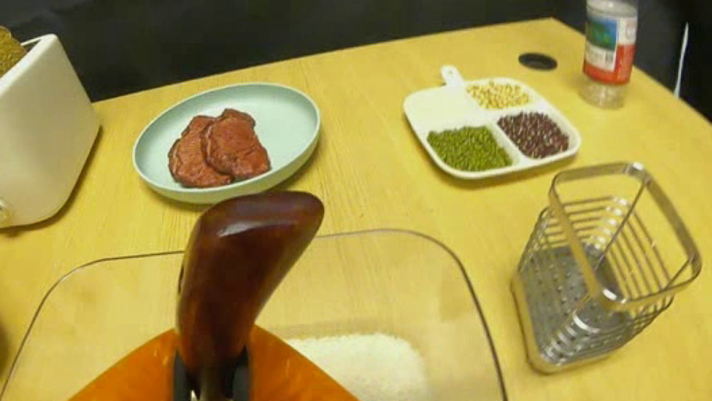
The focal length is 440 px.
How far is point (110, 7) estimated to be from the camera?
0.538 m

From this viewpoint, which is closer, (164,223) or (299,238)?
(299,238)

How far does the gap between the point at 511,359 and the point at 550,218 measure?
0.317ft

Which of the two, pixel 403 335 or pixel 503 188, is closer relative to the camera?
pixel 403 335

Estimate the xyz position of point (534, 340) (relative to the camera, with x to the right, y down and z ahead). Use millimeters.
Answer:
(116, 97, 239)

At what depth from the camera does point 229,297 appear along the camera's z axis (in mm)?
92

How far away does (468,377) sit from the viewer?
237 millimetres

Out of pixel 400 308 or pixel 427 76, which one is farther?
pixel 427 76

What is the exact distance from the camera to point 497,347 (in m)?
0.251

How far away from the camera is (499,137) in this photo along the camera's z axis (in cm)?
39.7

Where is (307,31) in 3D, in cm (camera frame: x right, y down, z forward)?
(-6.6, -30.6, 65.5)

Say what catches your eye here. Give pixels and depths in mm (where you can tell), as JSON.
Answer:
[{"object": "wire chopstick holder", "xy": [596, 263]}, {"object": "wooden table", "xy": [692, 355]}, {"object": "dark wooden spoon", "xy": [239, 268], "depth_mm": 87}, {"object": "water bottle", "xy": [605, 19]}, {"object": "glass dish", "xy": [95, 303]}, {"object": "white toaster", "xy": [7, 127], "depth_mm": 281}]

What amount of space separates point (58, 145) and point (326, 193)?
0.892ft

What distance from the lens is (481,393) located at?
227 millimetres

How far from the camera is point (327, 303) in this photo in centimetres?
28.6

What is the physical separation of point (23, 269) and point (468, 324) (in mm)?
374

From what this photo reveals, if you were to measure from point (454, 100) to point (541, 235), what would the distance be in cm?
24.2

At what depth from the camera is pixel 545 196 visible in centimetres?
34.5
